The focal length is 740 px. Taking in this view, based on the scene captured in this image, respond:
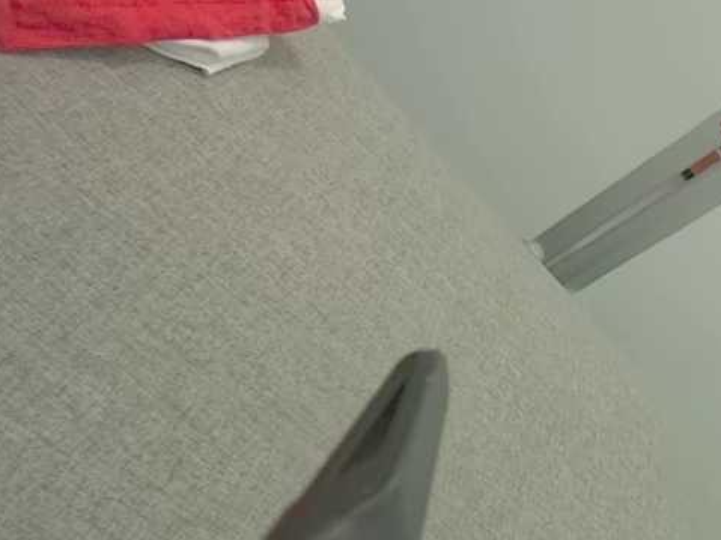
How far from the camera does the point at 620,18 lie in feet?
2.113

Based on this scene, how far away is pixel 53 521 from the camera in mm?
189

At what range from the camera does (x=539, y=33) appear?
2.221ft

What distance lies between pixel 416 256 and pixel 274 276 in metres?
0.088

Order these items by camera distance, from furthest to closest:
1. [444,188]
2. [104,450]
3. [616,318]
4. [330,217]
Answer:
[616,318] > [444,188] > [330,217] > [104,450]

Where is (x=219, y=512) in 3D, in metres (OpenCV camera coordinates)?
(-0.037, 0.066, 0.214)

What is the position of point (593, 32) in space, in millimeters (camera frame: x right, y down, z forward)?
(210, -220, 658)

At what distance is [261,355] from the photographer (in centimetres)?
25.3

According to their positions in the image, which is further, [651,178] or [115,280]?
[651,178]

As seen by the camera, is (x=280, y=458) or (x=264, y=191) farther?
(x=264, y=191)

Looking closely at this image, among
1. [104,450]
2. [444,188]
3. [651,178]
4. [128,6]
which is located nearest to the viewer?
[104,450]

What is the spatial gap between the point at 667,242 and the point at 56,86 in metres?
0.613

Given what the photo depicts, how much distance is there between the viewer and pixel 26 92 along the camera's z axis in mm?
256

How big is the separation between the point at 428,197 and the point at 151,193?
164 mm

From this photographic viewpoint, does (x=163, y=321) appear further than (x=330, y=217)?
No

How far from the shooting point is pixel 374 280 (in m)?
0.313

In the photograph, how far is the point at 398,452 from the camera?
0.082 metres

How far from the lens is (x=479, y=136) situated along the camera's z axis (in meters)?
0.744

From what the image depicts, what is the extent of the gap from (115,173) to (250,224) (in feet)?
0.151

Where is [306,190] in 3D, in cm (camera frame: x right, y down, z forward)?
(-1.9, -3.2, 31.9)

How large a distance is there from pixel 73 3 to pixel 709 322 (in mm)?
684

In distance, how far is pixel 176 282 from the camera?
249 millimetres
